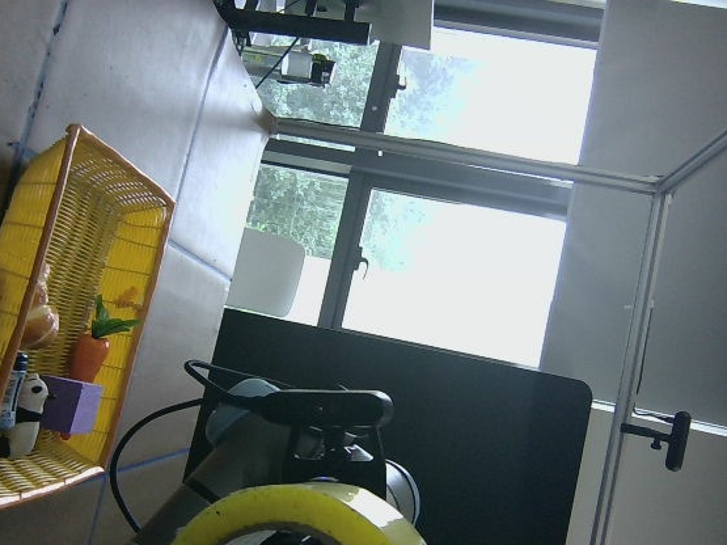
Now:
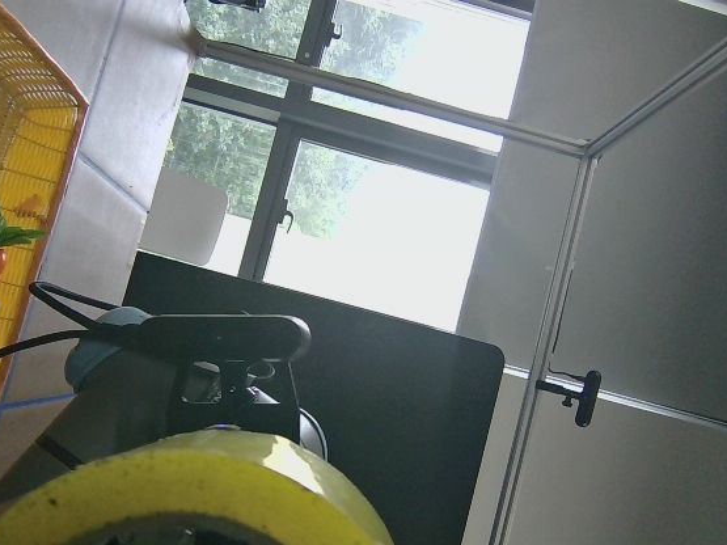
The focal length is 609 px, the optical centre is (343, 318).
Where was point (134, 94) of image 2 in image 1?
[214, 179]
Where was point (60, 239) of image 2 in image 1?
[155, 317]
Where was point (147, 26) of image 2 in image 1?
[223, 117]
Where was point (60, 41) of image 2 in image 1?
[149, 148]
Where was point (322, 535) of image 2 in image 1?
out of view
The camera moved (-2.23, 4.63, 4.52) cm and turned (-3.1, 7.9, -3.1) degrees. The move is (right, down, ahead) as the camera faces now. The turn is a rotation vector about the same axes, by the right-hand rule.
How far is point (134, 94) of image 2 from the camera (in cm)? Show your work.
In image 1: (214, 179)
Lens distortion: small
Without the rotation = (214, 179) rotated by (3.1, -7.9, 3.1) degrees = (130, 128)
Shift in y = 128 - 94 = 34 px
Pixels from centre = 128 - 318 = -190 px
Depth = (focal length * move down - pixels from centre * move ahead) / shift = (609 * 4.63 - (-190) * 4.52) / 34 = (2819.67 - (-858.8)) / 34 = 3678.47 / 34 = 108.2 cm
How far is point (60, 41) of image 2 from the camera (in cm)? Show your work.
In image 1: (149, 148)
Lens distortion: small
Without the rotation = (149, 148) rotated by (3.1, -7.9, 3.1) degrees = (59, 88)
Shift in y = 88 - 41 = 47 px
Pixels from centre = 88 - 318 = -230 px
Depth = (focal length * move down - pixels from centre * move ahead) / shift = (609 * 4.63 - (-230) * 4.52) / 47 = (2819.67 - (-1039.6)) / 47 = 3859.27 / 47 = 82.1 cm
